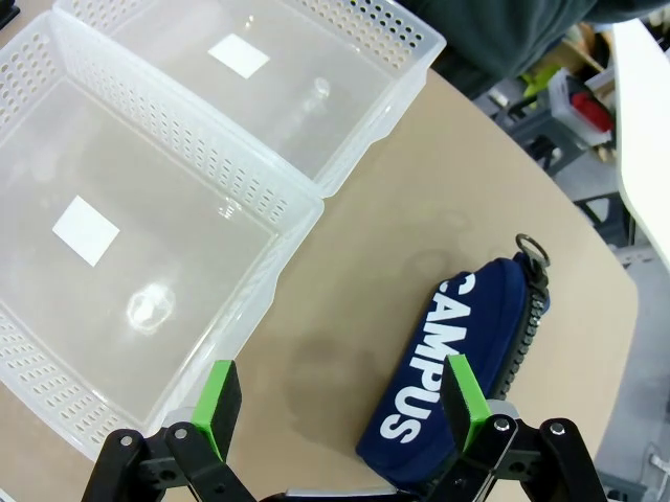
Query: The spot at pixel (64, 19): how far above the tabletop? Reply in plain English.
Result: It's 2.9 inches up.
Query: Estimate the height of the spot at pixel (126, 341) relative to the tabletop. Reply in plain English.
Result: It's 0.0 inches up.
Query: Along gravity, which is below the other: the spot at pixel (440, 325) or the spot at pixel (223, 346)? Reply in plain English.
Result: It's the spot at pixel (440, 325).
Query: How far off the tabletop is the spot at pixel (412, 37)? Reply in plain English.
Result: It's 2.3 inches up.
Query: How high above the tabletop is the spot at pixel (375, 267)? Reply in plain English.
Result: It's 0.0 inches up.
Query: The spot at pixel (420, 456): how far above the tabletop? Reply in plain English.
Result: It's 2.9 inches up.
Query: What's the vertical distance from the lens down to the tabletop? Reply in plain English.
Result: It's 11.3 inches up.
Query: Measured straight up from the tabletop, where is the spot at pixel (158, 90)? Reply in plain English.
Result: Its height is 2.8 inches.
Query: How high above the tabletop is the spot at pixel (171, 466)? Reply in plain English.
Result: Its height is 7.2 inches.
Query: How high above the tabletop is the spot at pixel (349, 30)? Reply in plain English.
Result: Its height is 0.7 inches.
